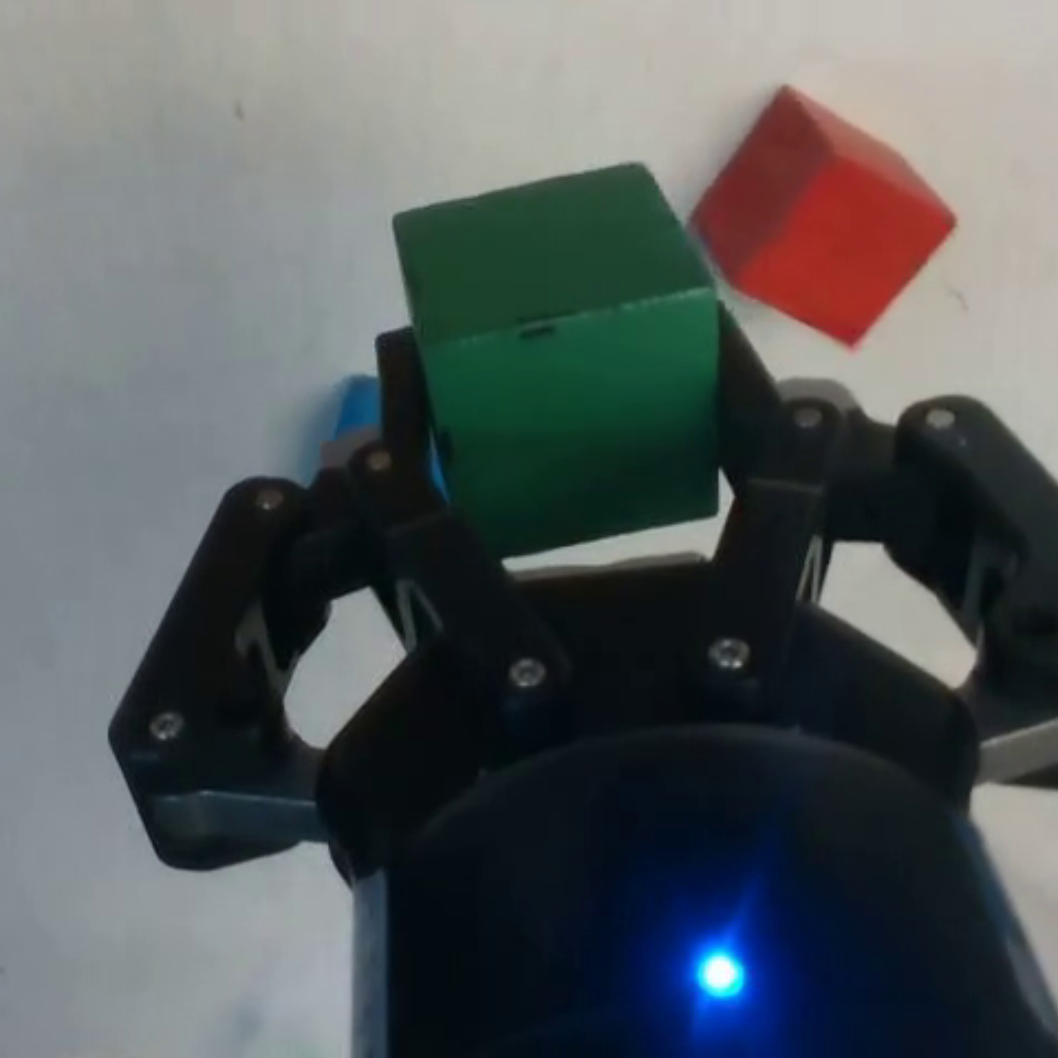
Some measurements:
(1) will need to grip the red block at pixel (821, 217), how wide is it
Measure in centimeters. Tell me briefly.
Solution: The breadth of the red block at pixel (821, 217) is about 6.8 cm.
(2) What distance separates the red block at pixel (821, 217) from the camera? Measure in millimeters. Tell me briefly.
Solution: The camera is separated from the red block at pixel (821, 217) by 394 mm.
